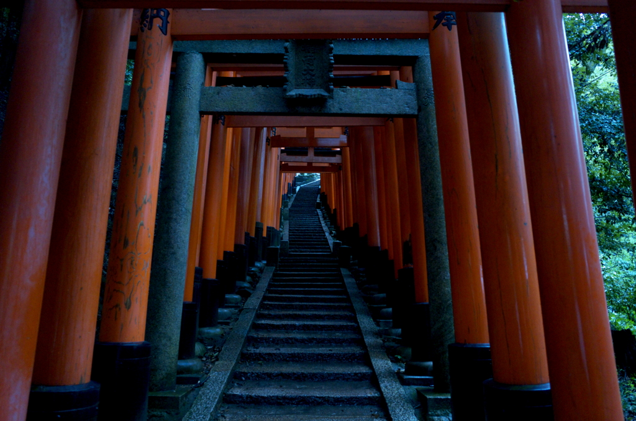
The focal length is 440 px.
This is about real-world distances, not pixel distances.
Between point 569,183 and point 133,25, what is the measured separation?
4.21 metres

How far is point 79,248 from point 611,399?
2.78 meters

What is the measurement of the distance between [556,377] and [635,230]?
611 centimetres

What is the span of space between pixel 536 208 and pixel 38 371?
2.77m

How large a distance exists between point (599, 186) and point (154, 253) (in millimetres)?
6098

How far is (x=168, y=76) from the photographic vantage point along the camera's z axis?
4199mm

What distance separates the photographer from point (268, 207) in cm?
1426

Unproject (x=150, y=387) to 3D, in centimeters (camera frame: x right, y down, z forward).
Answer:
(-164, 173, 425)

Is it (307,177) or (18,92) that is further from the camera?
(307,177)

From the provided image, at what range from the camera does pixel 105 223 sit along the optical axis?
8.64 ft

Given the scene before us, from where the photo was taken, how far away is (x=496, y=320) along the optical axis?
2520 millimetres

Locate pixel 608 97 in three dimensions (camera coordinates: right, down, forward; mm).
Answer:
(4345, -1687, 6516)

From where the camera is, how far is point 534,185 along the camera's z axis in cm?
214

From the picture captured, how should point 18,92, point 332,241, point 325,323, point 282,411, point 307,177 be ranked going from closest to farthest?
1. point 18,92
2. point 282,411
3. point 325,323
4. point 332,241
5. point 307,177

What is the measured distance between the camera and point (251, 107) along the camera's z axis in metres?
4.96

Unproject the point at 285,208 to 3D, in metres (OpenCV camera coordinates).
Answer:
(-1.48, -0.07, 19.77)

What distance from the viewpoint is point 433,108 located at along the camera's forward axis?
4.89 meters

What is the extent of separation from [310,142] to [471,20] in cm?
990

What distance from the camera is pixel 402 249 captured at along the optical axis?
20.9 feet

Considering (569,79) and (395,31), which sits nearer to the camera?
(569,79)

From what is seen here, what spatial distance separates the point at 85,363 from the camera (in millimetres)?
2504

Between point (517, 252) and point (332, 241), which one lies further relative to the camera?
point (332, 241)

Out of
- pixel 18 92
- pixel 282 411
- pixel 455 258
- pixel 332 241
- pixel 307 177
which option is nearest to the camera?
pixel 18 92
